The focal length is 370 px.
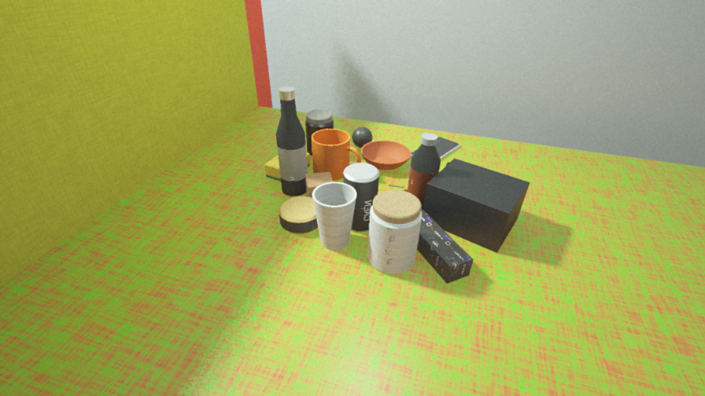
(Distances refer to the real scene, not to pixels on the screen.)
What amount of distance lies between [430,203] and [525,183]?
0.184m

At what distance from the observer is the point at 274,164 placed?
86.2cm

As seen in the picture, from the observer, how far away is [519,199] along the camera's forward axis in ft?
2.199

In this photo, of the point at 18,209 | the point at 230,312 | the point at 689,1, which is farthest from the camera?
the point at 689,1

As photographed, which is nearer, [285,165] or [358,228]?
[358,228]

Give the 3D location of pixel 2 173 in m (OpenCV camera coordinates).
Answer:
(-0.542, -0.038, 0.571)

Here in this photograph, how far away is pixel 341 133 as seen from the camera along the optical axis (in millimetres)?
892

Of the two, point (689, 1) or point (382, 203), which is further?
point (689, 1)

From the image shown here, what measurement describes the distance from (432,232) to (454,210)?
0.068 metres

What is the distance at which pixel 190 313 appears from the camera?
0.559 meters

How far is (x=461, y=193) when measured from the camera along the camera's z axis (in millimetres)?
673

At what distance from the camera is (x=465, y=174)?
28.76 inches

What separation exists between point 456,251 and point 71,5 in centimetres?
77.3

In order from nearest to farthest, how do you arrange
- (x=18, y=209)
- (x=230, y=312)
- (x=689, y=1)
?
(x=230, y=312)
(x=18, y=209)
(x=689, y=1)

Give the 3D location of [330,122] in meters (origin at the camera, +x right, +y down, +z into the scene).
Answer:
(-0.056, -0.188, 0.924)

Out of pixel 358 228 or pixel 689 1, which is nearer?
pixel 358 228

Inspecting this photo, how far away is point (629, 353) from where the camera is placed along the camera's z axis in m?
0.516

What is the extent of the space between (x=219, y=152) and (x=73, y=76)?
0.370 m

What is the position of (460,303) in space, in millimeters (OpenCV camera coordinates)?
(171, 167, 583)

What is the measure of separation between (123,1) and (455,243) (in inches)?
30.61

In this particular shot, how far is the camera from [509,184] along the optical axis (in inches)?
27.65

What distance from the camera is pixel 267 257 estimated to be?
2.165ft

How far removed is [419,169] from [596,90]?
2.356ft
